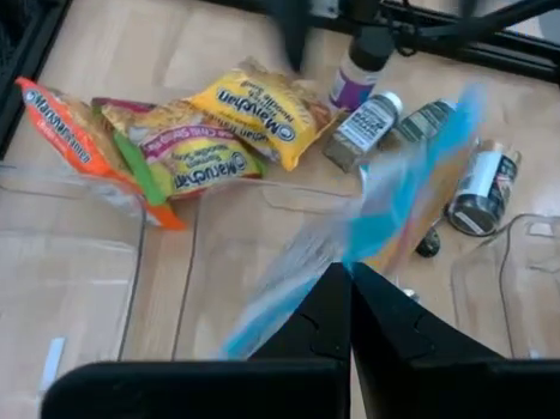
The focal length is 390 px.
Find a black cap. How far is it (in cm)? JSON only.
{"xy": [372, 47], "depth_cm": 39.9}
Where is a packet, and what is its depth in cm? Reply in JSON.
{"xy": [269, 109], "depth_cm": 39.7}
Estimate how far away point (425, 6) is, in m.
0.606
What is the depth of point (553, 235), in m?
0.493
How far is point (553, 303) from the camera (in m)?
0.452
